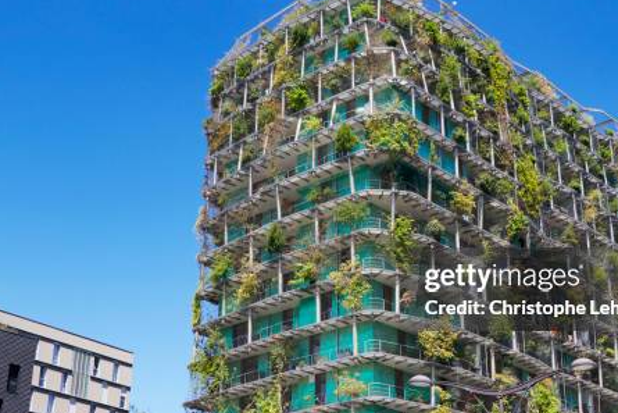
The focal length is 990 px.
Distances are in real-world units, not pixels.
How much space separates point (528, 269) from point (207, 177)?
79.9 ft

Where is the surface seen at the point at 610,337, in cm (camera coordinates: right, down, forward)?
(2322, 1006, 7586)

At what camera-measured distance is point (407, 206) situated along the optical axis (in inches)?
2441

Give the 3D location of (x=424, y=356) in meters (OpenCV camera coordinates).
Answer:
(6.91, 9.00, 59.31)

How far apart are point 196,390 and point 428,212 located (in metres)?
19.6

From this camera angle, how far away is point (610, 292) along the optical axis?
76874 millimetres

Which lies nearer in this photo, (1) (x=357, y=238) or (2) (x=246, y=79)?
(1) (x=357, y=238)

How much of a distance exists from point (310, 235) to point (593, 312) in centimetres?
2508

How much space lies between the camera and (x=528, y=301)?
69184 mm

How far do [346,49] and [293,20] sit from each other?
660 cm

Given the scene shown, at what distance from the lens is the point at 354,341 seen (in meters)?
57.2

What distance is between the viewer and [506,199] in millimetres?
70566

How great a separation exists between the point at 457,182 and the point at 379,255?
9423 millimetres

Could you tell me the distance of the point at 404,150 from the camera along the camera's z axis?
61.7 meters

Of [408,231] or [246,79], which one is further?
[246,79]

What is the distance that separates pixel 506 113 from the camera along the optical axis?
74470 millimetres

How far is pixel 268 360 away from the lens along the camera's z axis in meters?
63.7

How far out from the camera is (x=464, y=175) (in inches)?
2689

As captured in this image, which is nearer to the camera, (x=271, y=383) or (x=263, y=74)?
(x=271, y=383)

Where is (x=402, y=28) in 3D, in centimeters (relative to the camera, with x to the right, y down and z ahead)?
(642, -1228, 6804)

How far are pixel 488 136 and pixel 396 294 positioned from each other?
1773 centimetres
